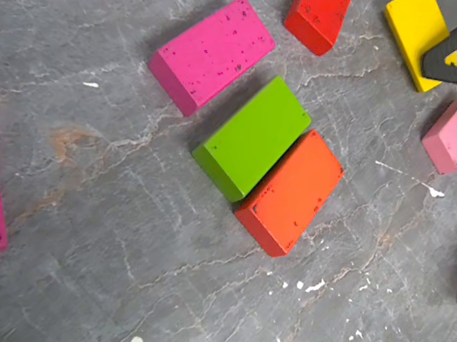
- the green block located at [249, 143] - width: 0.03 m
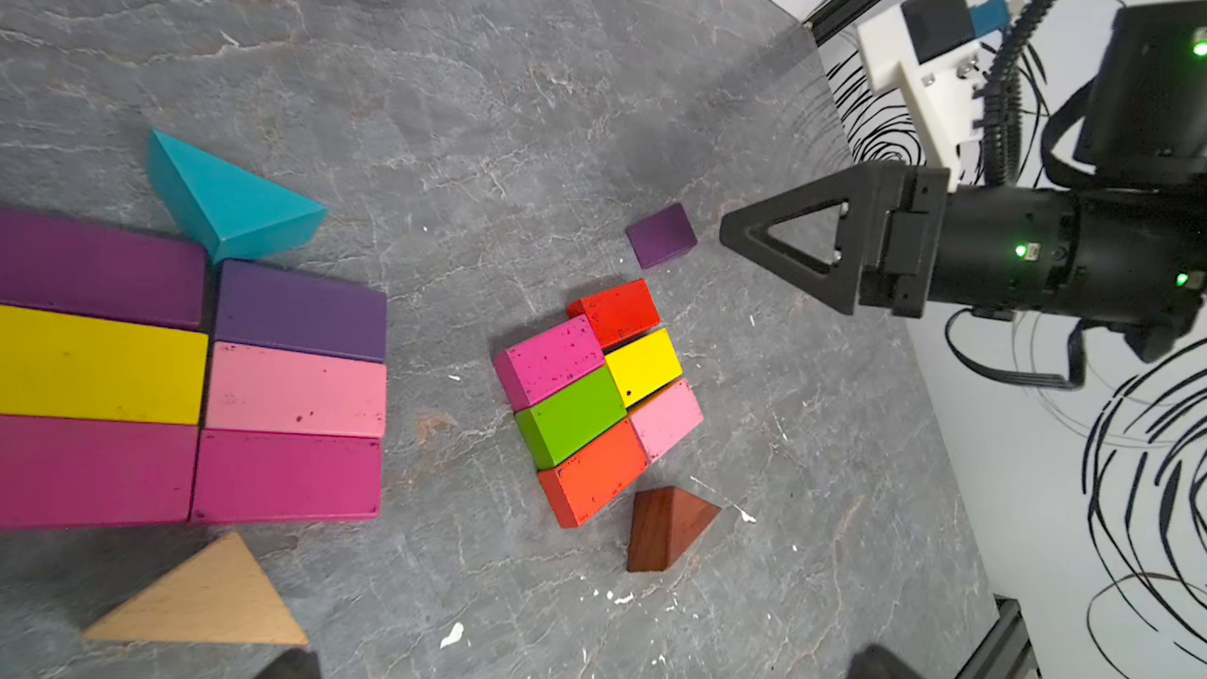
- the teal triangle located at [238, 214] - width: 0.03 m
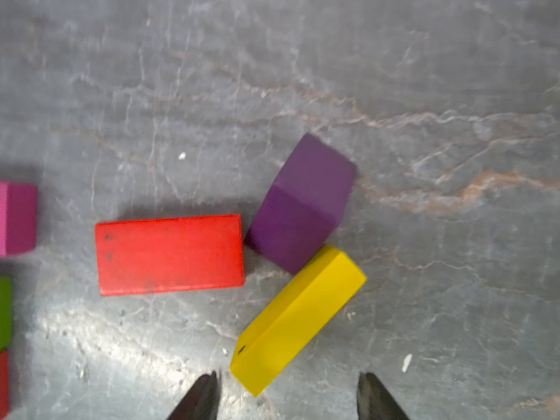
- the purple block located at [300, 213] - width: 0.03 m
